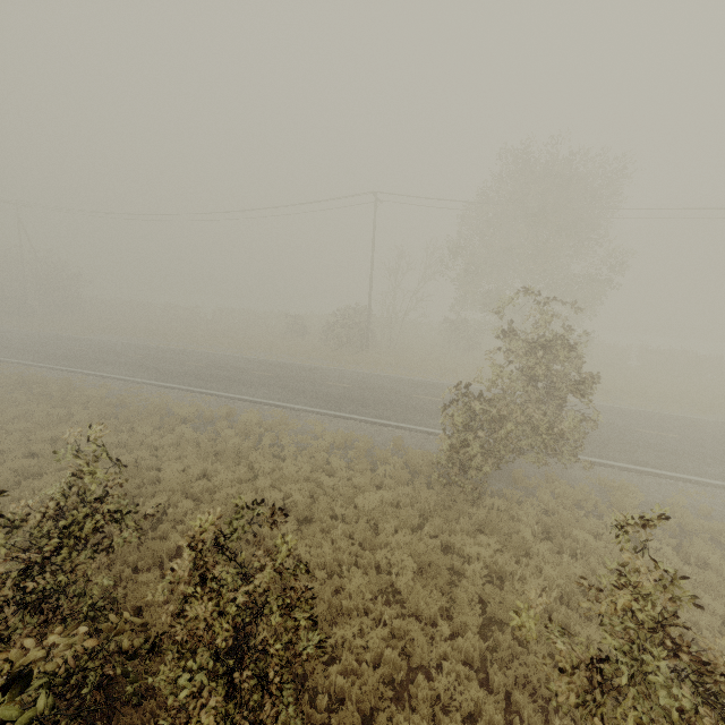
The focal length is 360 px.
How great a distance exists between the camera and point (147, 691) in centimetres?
593

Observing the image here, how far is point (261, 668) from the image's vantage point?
415 cm

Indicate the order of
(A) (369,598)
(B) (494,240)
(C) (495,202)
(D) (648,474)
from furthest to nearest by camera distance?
(C) (495,202), (B) (494,240), (D) (648,474), (A) (369,598)

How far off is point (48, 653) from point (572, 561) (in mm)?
9873

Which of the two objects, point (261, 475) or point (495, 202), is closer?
point (261, 475)

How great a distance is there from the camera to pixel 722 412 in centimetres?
1911

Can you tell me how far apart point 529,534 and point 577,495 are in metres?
2.80

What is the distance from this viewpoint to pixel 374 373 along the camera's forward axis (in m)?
23.4

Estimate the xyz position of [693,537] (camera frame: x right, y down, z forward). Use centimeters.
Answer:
(853, 451, 934)

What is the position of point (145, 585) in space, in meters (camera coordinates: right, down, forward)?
(-4.61, 4.73, 7.71)

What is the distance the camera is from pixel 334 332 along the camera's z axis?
1118 inches

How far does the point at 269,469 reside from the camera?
11.7 m

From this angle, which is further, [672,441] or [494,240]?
[494,240]

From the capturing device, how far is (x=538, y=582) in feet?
26.4

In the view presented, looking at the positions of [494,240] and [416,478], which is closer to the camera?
[416,478]

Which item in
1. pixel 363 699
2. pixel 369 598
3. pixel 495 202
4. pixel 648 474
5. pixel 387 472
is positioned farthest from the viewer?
pixel 495 202

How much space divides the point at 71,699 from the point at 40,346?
2973 centimetres
